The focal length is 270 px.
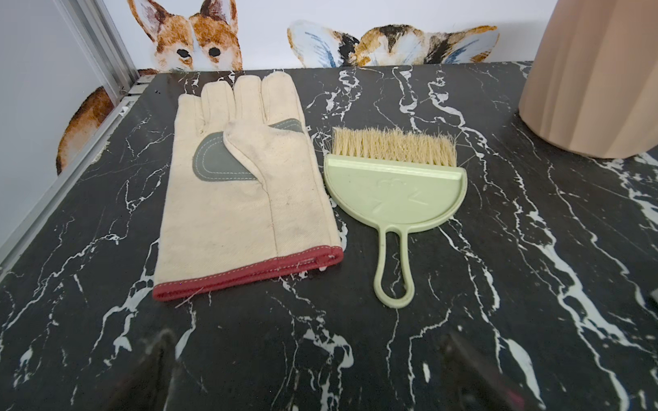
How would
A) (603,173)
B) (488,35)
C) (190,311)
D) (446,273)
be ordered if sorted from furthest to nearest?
1. (488,35)
2. (603,173)
3. (446,273)
4. (190,311)

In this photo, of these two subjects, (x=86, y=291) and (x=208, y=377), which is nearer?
(x=208, y=377)

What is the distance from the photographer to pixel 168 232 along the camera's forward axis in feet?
0.643

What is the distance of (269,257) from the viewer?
185mm

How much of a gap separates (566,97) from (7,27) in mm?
545

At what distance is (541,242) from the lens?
21.0 centimetres

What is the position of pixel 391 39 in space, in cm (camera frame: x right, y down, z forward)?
(8.5, -21.7, 38.0)

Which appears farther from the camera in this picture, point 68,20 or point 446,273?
point 68,20

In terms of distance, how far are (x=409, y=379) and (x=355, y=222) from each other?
100 millimetres

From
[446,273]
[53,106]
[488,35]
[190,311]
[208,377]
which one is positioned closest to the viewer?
[208,377]

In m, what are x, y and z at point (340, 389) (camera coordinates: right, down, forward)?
(0.005, 0.092, 0.152)

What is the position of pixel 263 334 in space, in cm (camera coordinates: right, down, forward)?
(-4.0, 7.3, 16.6)

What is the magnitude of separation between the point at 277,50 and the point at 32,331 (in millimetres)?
375

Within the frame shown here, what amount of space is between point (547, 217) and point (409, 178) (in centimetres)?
10.5

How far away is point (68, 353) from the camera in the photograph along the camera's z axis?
15.6cm

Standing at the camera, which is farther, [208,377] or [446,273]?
[446,273]

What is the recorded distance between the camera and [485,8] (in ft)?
1.188

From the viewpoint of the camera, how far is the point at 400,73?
0.359 metres

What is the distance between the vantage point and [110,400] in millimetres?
62

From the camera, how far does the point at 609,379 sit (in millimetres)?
160

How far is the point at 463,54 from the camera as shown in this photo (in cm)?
40.2

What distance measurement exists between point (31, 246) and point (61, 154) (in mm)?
178

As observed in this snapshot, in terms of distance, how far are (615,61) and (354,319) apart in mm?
246
